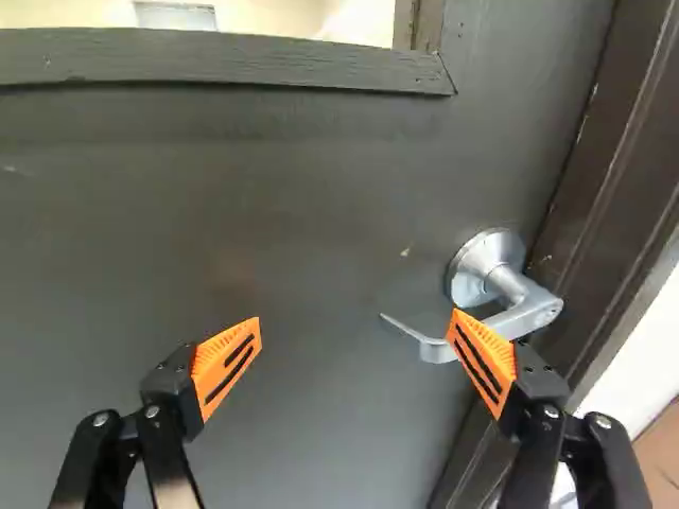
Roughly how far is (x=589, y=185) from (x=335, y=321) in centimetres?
25.2

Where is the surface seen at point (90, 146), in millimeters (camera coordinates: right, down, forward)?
(-132, -61, 125)

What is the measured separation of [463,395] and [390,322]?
0.234m

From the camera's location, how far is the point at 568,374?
0.259 metres

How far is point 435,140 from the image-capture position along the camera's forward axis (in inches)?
7.14

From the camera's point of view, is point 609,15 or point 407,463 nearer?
point 609,15

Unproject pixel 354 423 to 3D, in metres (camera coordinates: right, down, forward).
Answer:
(0.007, 0.199, 0.315)

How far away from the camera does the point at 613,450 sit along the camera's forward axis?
87 millimetres

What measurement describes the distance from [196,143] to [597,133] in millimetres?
298

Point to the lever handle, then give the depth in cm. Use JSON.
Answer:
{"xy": [515, 306], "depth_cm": 20.0}

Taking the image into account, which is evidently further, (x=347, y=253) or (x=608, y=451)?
(x=347, y=253)

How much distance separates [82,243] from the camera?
0.143 metres

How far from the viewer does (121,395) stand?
19.6 cm

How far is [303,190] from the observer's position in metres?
0.169

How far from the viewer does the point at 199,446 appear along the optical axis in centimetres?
24.5

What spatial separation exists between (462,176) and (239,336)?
0.202 metres

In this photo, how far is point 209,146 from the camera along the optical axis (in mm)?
141

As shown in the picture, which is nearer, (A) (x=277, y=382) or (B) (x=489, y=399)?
(B) (x=489, y=399)
